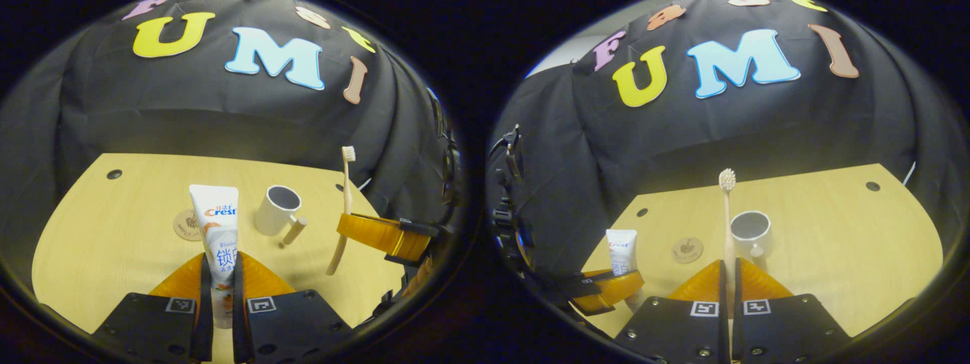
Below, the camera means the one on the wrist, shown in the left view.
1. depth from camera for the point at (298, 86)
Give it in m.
0.54
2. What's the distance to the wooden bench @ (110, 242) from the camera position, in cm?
25
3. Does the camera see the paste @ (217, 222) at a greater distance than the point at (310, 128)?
No
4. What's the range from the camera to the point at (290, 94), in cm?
56
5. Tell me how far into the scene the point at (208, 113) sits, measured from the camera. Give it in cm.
57
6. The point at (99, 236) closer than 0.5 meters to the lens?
Yes
